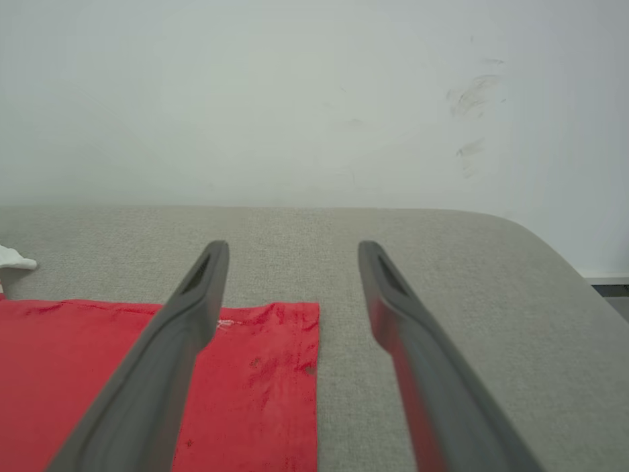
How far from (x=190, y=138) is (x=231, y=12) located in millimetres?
208

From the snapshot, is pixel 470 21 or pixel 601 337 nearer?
pixel 601 337

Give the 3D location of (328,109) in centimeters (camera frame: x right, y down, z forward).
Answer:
(2.2, -21.1, 54.6)

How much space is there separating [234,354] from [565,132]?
2.166ft

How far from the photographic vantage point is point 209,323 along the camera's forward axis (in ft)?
0.270

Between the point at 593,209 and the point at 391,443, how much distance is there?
723 mm

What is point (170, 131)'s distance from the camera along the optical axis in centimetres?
55.3

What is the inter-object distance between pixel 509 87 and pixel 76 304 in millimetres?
657

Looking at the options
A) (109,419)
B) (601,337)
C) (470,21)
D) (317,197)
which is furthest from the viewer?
(317,197)

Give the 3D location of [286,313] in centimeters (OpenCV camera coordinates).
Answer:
(-2.2, 6.2, 26.0)

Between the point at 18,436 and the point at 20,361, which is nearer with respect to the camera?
the point at 18,436

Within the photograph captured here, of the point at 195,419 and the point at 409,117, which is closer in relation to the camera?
the point at 195,419

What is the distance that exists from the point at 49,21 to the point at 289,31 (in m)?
0.374

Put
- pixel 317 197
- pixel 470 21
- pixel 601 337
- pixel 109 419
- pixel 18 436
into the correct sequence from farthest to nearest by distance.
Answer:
pixel 317 197, pixel 470 21, pixel 601 337, pixel 18 436, pixel 109 419

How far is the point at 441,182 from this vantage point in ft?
2.052

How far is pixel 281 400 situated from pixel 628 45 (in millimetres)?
715

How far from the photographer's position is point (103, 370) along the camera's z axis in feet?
0.712

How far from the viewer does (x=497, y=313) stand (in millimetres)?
294

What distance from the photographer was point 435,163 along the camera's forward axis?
23.83 inches

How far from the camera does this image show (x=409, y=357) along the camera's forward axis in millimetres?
73

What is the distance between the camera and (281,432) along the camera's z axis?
19.6cm

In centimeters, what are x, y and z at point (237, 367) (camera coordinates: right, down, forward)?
(-5.4, 9.2, 22.6)

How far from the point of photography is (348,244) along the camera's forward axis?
1.194ft
